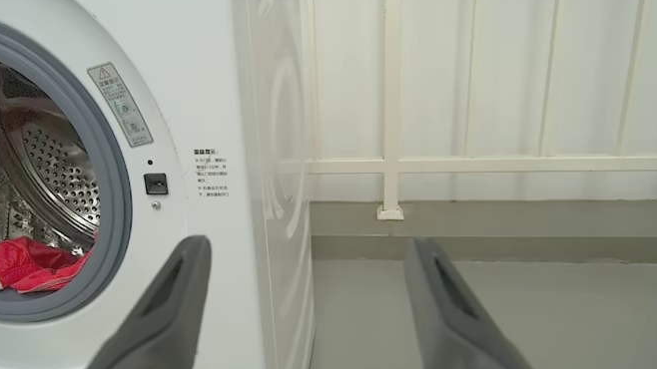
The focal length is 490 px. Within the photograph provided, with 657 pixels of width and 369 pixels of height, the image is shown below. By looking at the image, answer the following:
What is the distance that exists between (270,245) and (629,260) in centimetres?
113.7

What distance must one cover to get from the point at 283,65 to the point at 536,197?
1186 millimetres

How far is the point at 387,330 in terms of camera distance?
1029 mm

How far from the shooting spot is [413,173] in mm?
1461

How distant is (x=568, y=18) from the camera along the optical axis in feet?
4.573

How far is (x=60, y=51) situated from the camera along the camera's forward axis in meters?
0.442

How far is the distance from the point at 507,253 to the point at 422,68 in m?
0.583

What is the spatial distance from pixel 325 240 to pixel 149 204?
90.4cm

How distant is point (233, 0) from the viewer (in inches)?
16.06

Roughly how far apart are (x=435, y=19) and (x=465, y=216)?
574 mm

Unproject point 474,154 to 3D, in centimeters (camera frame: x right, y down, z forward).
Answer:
(43.5, -9.0, 152.0)

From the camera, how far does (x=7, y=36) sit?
441 millimetres

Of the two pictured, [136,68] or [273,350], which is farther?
[273,350]

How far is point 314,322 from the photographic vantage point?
39.57 inches

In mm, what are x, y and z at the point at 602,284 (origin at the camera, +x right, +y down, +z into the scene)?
(651, 241, 1200)

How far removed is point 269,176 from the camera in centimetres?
53.6

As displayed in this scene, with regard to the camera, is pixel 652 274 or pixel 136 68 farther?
pixel 652 274

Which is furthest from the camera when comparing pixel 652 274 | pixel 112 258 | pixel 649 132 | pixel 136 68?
pixel 649 132

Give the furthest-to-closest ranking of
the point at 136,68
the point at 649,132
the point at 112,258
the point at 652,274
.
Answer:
the point at 649,132 > the point at 652,274 > the point at 112,258 > the point at 136,68

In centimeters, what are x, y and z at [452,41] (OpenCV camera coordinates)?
(35.0, -40.9, 145.3)

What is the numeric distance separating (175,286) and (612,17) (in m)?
1.576

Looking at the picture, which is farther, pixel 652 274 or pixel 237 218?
pixel 652 274

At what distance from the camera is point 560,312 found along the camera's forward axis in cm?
108.7
